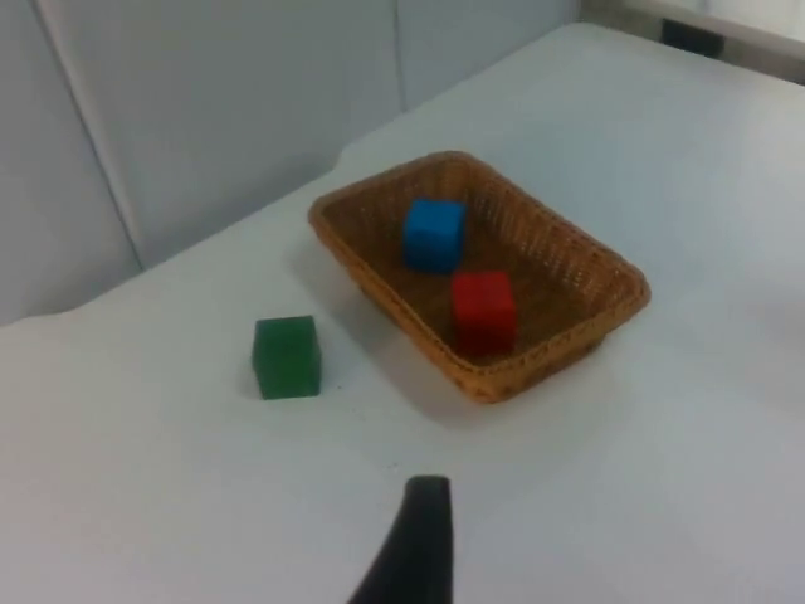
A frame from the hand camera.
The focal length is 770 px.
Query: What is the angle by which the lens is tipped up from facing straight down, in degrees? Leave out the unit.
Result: 49
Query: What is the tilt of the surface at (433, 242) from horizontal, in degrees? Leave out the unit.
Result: 89
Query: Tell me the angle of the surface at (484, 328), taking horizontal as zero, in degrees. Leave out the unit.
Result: 89
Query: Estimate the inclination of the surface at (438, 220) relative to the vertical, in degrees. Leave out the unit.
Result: 88
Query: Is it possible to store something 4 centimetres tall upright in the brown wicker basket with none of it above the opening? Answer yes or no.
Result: Yes.
